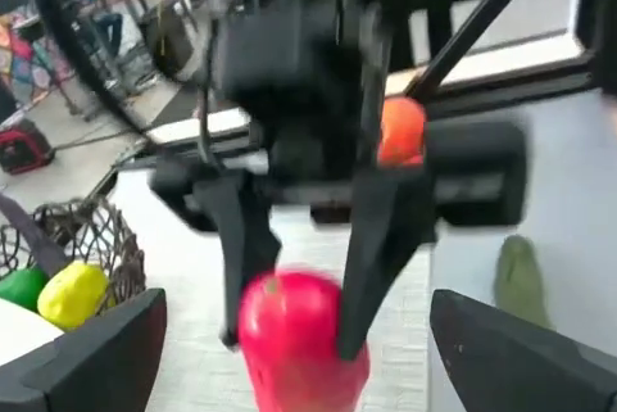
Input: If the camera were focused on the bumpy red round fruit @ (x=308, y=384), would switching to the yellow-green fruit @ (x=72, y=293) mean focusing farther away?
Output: yes
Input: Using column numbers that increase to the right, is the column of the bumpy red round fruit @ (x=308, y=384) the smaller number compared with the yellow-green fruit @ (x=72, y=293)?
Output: no
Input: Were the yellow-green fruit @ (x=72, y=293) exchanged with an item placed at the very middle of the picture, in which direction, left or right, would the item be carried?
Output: left
